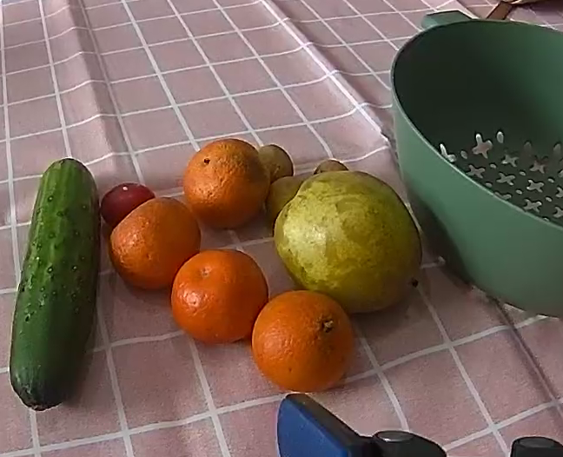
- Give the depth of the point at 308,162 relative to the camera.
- About 389mm.
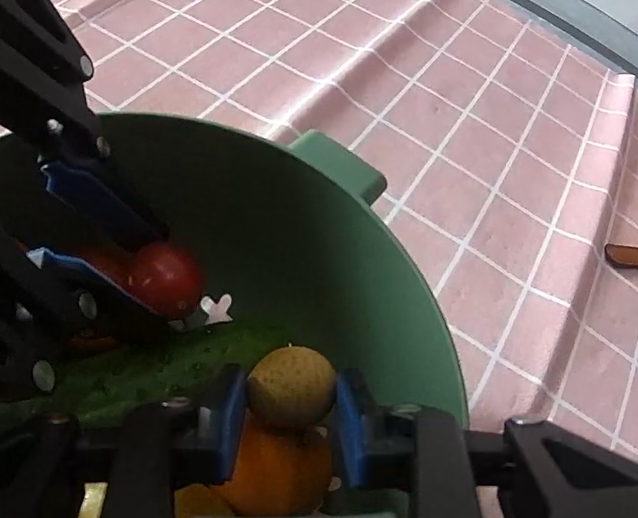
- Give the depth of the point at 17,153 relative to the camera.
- About 161mm.
